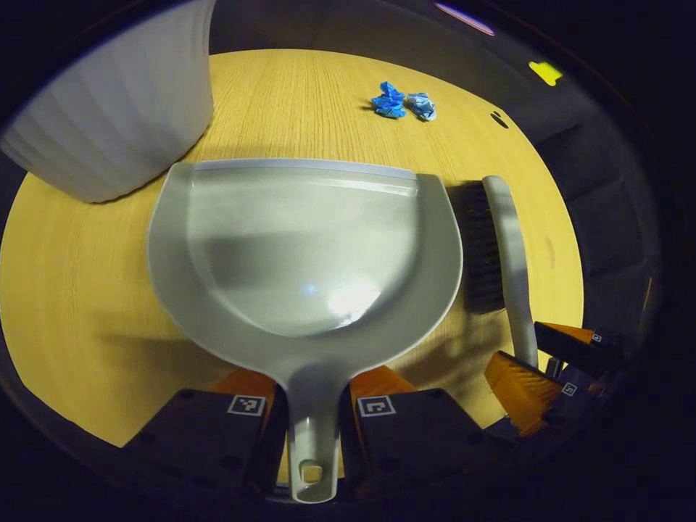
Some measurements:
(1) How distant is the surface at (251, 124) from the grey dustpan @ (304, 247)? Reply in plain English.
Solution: The distance of the grey dustpan @ (304, 247) from the surface at (251, 124) is about 15.4 cm.
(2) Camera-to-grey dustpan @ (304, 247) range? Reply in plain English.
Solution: In camera coordinates, the grey dustpan @ (304, 247) has a depth of 15.4 cm.
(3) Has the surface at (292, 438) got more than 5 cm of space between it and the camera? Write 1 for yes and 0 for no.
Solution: 1
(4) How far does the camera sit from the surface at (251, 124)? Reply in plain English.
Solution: Along the camera's viewing axis, the surface at (251, 124) is 17.4 cm out.
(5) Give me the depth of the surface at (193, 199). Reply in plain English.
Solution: From the viewpoint of this photo, the surface at (193, 199) is 13.7 cm away.
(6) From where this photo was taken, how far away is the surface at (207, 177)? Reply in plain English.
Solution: The surface at (207, 177) is at a depth of 13.8 cm.
